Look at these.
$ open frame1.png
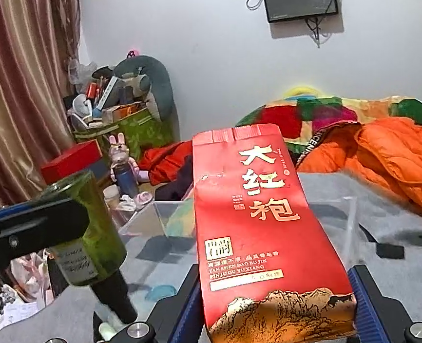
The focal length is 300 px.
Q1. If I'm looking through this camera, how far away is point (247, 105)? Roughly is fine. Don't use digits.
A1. one hundred ninety-one centimetres

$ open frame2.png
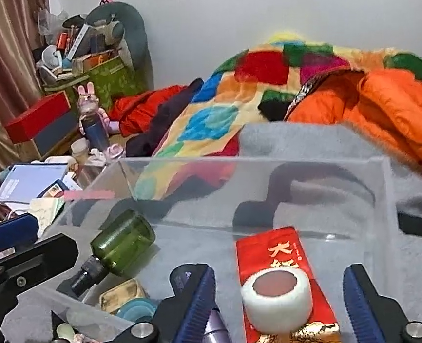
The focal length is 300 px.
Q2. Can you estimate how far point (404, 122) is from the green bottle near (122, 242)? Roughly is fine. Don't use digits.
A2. forty centimetres

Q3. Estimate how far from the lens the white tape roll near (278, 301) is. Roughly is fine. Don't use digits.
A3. fifteen centimetres

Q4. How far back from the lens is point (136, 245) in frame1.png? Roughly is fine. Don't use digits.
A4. thirty-six centimetres

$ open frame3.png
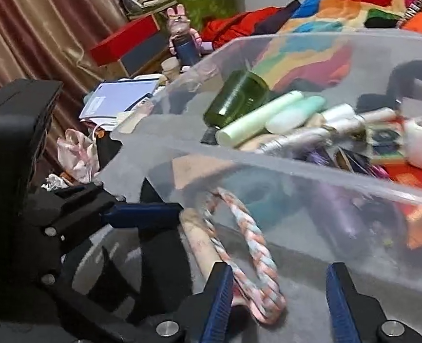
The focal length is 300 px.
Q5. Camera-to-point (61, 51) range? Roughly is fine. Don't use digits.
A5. one hundred sixty-one centimetres

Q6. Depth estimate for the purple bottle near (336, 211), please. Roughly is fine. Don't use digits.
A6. eleven centimetres

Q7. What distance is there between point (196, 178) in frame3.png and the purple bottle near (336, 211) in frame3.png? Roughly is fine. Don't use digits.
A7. eight centimetres

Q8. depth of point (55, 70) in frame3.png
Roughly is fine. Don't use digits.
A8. one hundred sixty-two centimetres

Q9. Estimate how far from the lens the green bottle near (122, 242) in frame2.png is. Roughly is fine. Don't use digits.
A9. twenty-six centimetres

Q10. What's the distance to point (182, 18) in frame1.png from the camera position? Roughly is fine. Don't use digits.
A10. one hundred eighty-one centimetres

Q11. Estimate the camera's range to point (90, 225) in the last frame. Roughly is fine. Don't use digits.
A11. eighteen centimetres

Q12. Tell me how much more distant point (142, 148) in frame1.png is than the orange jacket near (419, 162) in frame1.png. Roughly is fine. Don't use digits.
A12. one hundred thirty-seven centimetres

